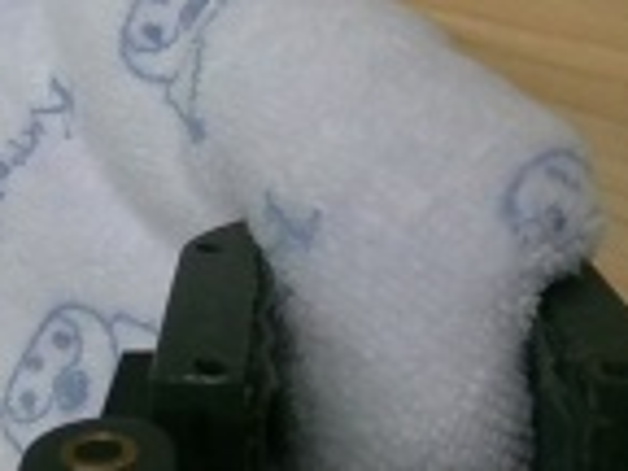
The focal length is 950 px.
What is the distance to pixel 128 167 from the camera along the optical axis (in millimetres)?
112

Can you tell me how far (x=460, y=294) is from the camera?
0.284 feet

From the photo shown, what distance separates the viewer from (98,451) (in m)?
0.070

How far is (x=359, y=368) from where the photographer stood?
0.089 meters

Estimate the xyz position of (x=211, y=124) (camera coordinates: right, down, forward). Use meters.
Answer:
(-0.011, -0.012, 0.102)

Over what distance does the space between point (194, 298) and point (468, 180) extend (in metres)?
0.028

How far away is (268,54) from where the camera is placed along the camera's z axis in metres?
0.102

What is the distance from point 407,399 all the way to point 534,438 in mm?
12

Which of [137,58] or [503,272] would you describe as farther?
[137,58]

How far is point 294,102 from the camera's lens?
0.320 feet

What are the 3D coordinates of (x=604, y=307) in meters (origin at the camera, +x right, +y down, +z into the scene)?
(0.026, 0.006, 0.085)

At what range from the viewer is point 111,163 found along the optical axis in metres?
0.115

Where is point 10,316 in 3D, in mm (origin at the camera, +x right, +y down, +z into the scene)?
(-37, 10, 115)

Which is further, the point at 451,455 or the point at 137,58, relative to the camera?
the point at 137,58

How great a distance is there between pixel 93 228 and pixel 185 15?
2.8 cm

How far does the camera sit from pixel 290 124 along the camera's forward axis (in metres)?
0.096

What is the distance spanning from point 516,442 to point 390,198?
2.5 centimetres

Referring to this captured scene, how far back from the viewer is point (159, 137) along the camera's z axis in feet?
0.357
